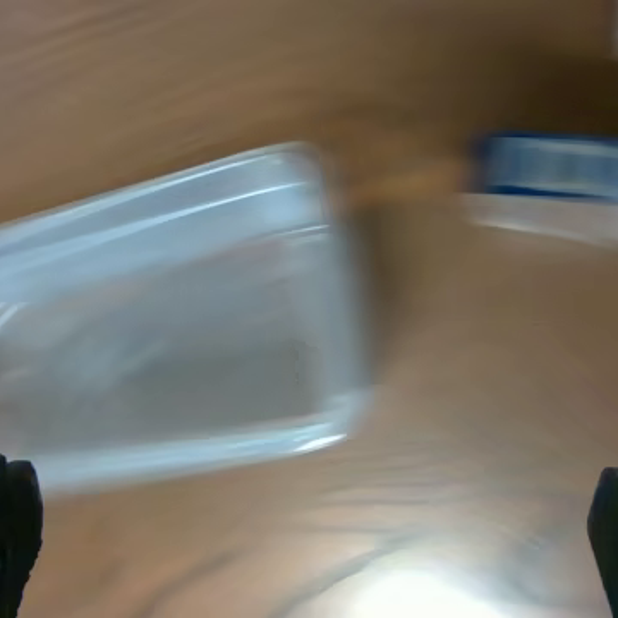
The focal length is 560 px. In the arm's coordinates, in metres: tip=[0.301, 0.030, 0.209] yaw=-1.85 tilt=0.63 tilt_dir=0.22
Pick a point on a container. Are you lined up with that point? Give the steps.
Container: at (115, 342)
Going straight down, the gripper lands at: (450, 418)
Offset right in the image ≈ -0.218 m
Offset up in the image ≈ 0.043 m
Image right, in the arm's axes = (cos(yaw), sin(yaw)) = (cos(-1.85), sin(-1.85)) = (-0.276, -0.961)
Image up, in the arm's axes = (-sin(yaw), cos(yaw)) = (0.961, -0.276)
Move = offset right × image right + offset up × image up = -0.218 × (-0.276, -0.961) + 0.043 × (0.961, -0.276) = (0.101, 0.198) m
New position = tip + move = (0.301, 0.030) + (0.101, 0.198) = (0.402, 0.228) m
Length of the move = √(0.101² + 0.198²) = 0.222 m
Lined up (within 0.02 m)? 0.222 ≥ 0.02, so no
